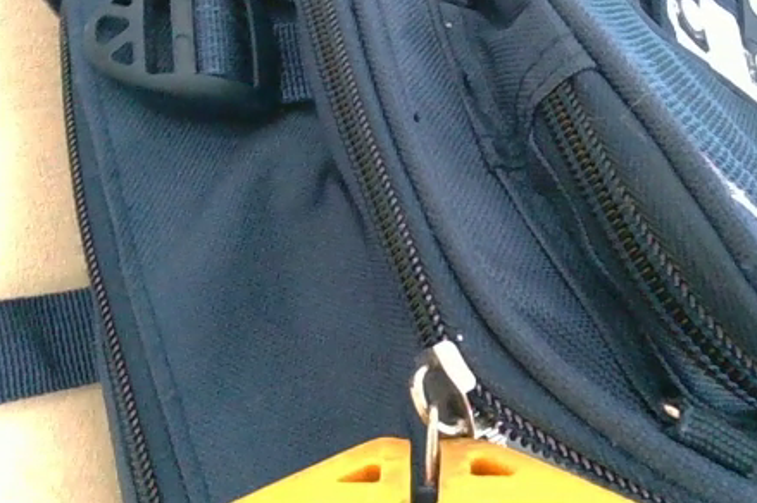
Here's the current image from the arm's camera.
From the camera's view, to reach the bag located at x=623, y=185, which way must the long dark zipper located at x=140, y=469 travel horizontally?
Right
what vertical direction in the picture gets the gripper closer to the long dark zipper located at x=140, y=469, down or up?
Down
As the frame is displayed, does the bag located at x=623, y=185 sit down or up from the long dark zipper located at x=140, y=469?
Up
